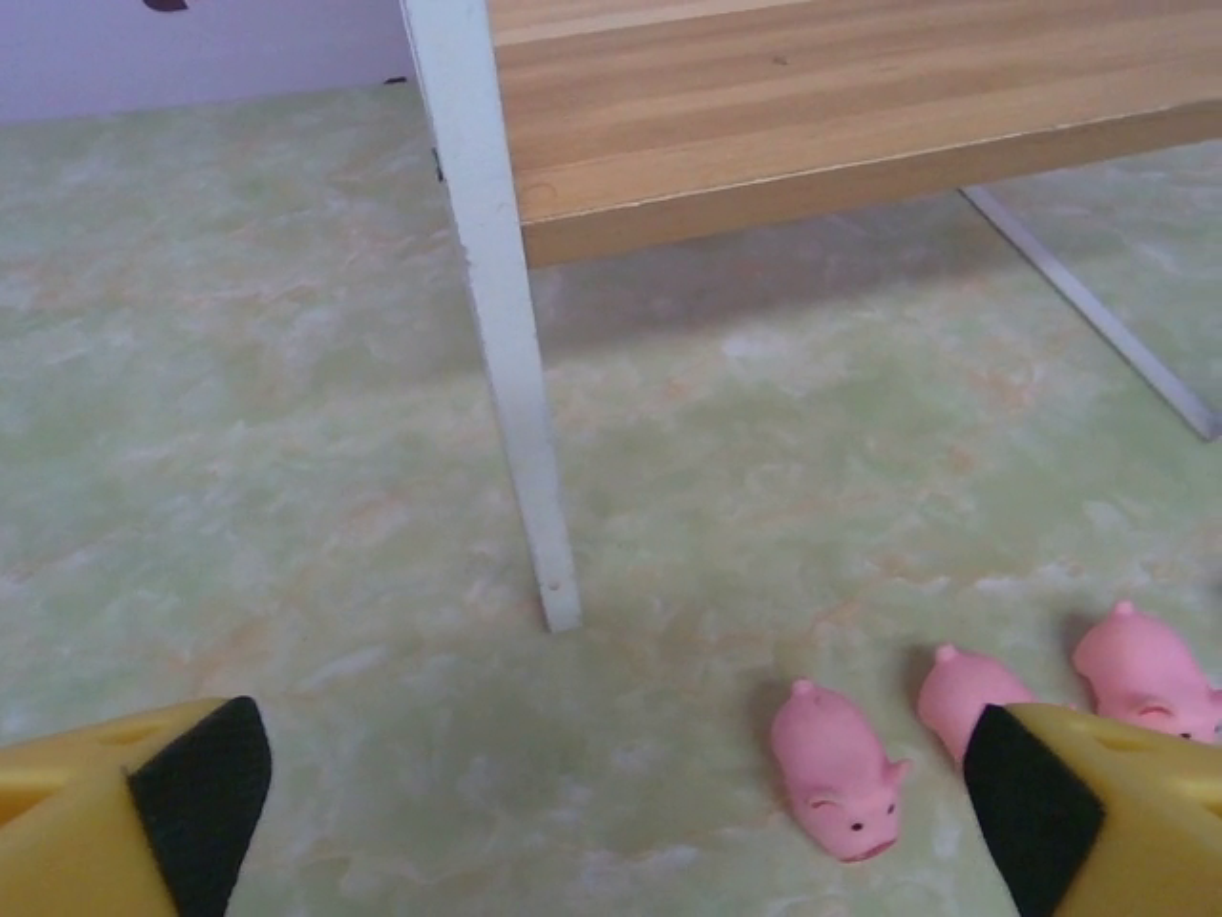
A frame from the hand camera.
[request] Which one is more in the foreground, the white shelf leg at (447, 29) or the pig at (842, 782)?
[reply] The white shelf leg
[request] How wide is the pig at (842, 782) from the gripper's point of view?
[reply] 0.032 m
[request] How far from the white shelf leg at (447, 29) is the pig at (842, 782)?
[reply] 0.202 m
